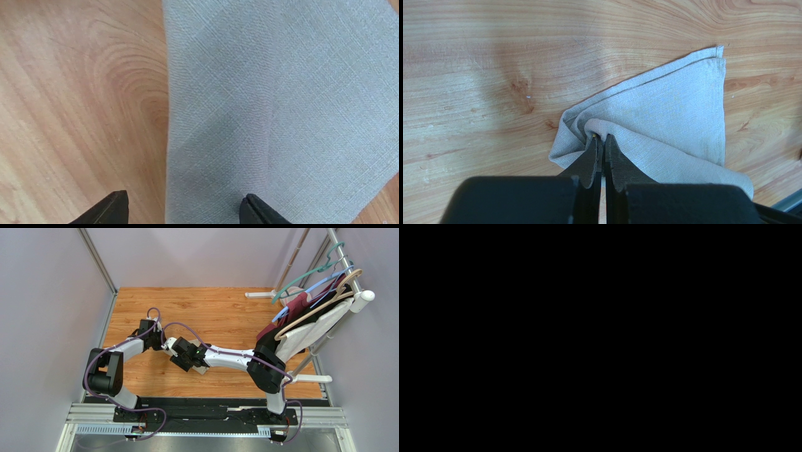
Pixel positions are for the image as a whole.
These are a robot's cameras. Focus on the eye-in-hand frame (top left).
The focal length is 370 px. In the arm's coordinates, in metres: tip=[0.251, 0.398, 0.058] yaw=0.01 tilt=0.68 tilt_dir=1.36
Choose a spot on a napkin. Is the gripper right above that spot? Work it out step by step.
Napkin: pixel (284, 85)
Where the gripper would land: (174, 184)
Error right in the picture ~ 0.058 m
Error up in the picture ~ 0.045 m
Picture right, in the arm's axes = (cos(yaw), sin(yaw)) = (cos(0.01), sin(0.01)) = (1.000, 0.010)
Picture up, in the arm's axes = (-sin(yaw), cos(yaw)) = (-0.010, 1.000)
Move = error right * picture right + error up * picture up = 0.058 * (1.000, 0.010) + 0.045 * (-0.010, 1.000) = (0.058, 0.046) m
Goal = tip + move = (0.251, 0.398) + (0.058, 0.046) = (0.309, 0.444) m
Distance to move = sqrt(0.058**2 + 0.046**2) = 0.074 m
Lined up (within 0.02 m)? 0.074 >= 0.02, so no
